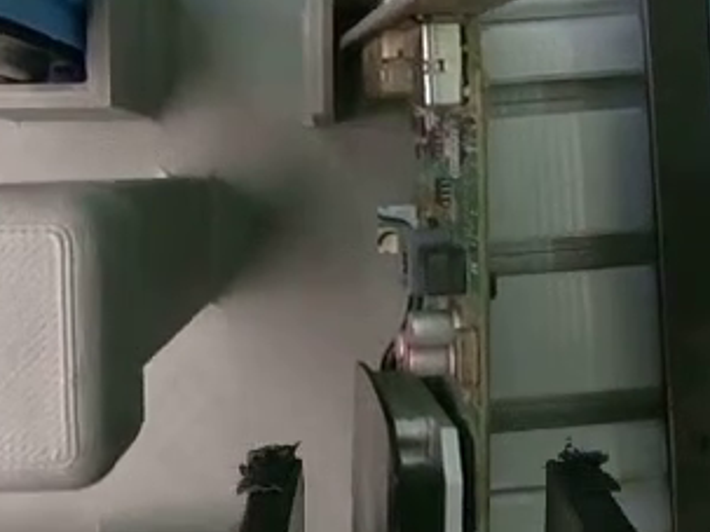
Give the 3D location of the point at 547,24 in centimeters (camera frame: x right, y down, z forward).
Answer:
(4.8, -6.0, 22.5)

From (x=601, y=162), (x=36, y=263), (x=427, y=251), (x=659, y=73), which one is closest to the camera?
(x=36, y=263)

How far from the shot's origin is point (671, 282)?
0.705ft

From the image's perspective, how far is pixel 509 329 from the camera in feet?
0.77

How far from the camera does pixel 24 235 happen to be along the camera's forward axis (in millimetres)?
85

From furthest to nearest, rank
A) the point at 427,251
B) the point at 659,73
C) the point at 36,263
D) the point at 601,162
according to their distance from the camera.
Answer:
the point at 601,162 → the point at 659,73 → the point at 427,251 → the point at 36,263

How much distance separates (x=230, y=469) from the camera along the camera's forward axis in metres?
0.23

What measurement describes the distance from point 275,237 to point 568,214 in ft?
0.24

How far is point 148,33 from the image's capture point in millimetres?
207

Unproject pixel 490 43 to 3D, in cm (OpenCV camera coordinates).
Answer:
(3.4, -5.6, 22.6)

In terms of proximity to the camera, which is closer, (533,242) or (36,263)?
(36,263)

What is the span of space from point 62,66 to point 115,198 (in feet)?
0.34

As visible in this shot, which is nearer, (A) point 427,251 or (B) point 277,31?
(A) point 427,251

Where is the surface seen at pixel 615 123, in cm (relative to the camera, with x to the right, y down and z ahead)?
(6.5, -3.6, 22.7)

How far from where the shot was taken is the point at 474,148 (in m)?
0.15

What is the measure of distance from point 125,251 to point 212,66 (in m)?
0.14

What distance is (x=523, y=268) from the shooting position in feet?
0.76

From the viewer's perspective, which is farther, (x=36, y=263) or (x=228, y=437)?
(x=228, y=437)

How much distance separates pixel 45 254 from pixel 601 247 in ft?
0.56

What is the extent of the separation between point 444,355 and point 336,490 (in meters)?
0.09

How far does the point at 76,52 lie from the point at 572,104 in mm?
118

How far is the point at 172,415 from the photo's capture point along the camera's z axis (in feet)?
0.75

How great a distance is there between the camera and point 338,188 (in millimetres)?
224
